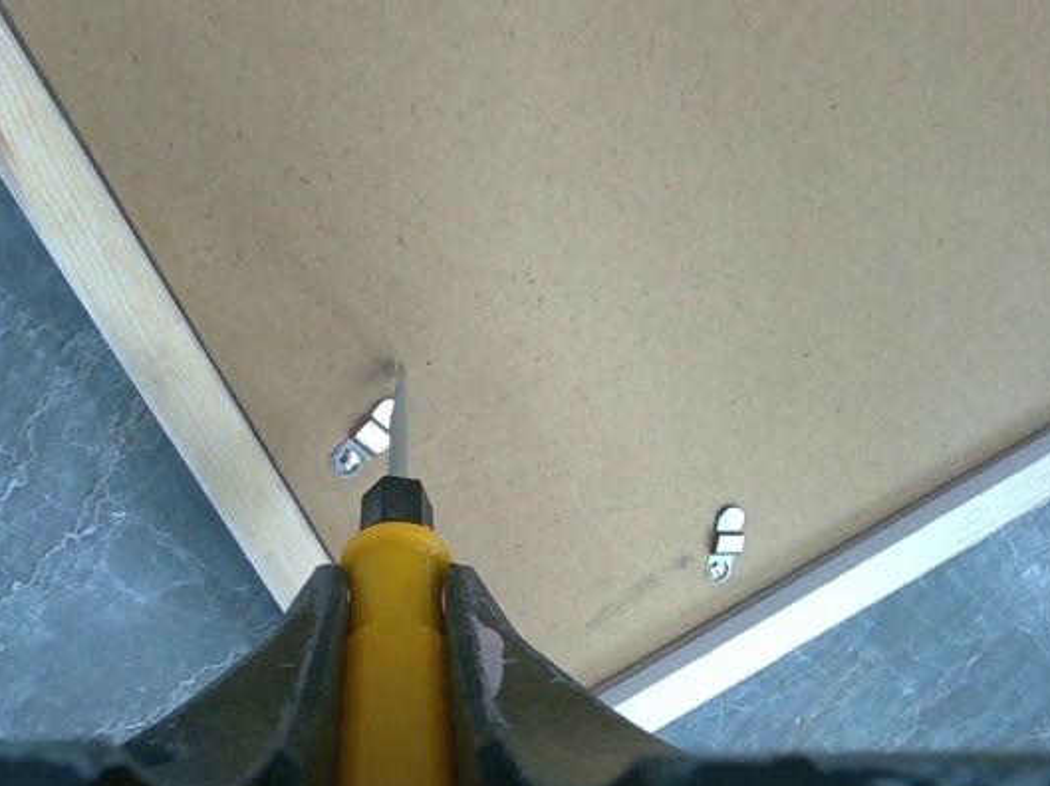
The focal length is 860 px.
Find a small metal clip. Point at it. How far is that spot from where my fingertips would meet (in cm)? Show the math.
Where the fingertips would meet: at (397, 586), depth ≈ 14.9 cm
Small metal clip: at (731, 517), depth ≈ 23.5 cm
Ahead = object depth − fingertip depth = 23.5 − 14.9 = 8.6 cm
Right of the fingertips ≈ 9.0 cm
Down from the fingertips ≈ -0.8 cm
Total distance = √(ahead² + right² + down²) = √(8.6² + 9.0² + (-0.8)²) = 12.5 cm
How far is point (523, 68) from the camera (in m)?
0.187
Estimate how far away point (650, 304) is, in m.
0.210
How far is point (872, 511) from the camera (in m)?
0.246
